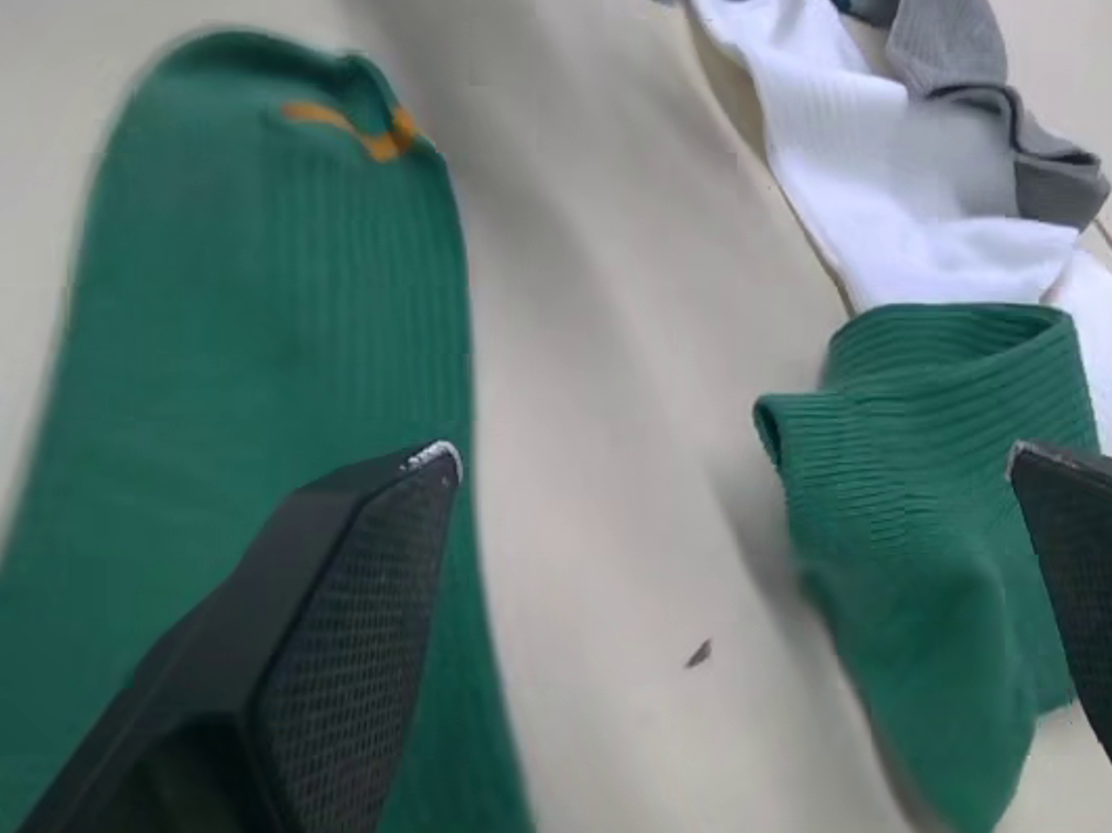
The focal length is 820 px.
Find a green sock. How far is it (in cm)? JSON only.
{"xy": [914, 553], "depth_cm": 15.9}
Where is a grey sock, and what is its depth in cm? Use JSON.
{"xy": [937, 36], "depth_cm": 28.6}
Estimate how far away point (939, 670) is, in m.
0.163
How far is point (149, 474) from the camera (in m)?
0.138
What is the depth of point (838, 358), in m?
0.208
